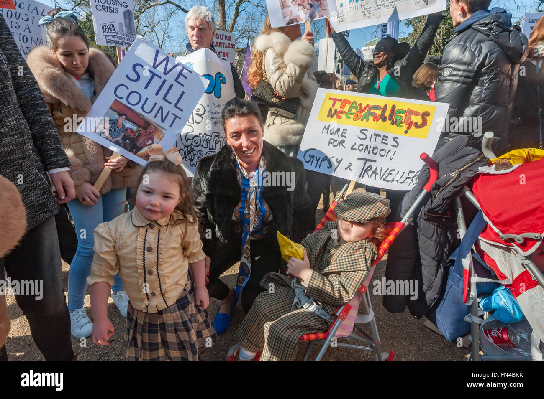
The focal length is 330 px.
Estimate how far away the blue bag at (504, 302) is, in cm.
191.0
